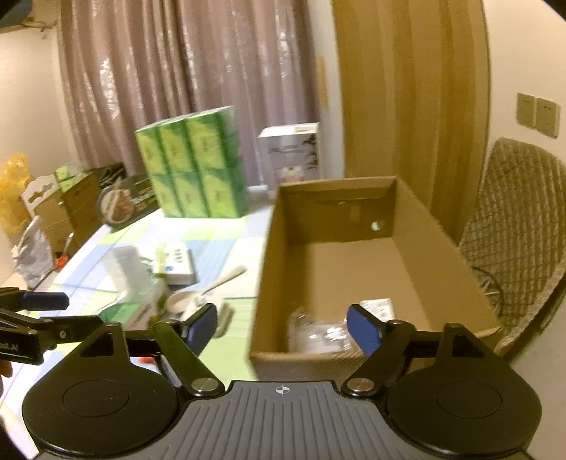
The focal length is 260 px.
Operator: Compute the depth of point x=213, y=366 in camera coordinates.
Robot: about 31.1 cm
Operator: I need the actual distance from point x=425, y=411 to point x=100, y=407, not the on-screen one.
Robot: about 7.2 cm
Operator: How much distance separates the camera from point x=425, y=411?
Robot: about 4.3 cm
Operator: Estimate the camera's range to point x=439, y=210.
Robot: about 78.2 cm
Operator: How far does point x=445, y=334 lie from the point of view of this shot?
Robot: about 7.5 cm
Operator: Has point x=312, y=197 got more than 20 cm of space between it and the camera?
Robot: yep
